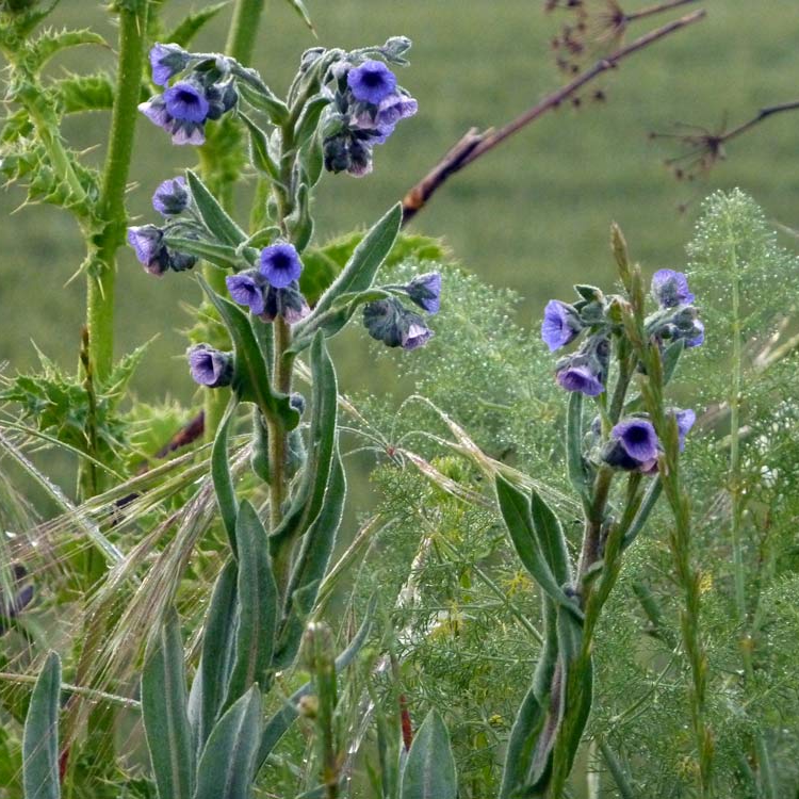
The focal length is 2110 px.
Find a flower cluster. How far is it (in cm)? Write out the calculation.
Location: (607, 323)
Edges: (550, 351), (692, 302)
Size in the image = √((692 - 550)² + (351 - 302)²) = 150 px
Actual size ≈ 6.1 cm
Depth = focal length × actual size / size in the image = 2110 × 6.1 / 150 = 85.8 cm
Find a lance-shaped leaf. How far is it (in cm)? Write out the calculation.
Location: (311, 568)
Edges: (279, 668), (341, 459)
Size in the image = √((341 - 279)² + (668 - 459)²) = 218 px
Actual size ≈ 9.0 cm
Depth = focal length × actual size / size in the image = 2110 × 9.0 / 218 = 87.1 cm
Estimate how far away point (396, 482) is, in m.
0.953
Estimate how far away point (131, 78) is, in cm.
114.5
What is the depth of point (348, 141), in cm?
87.0
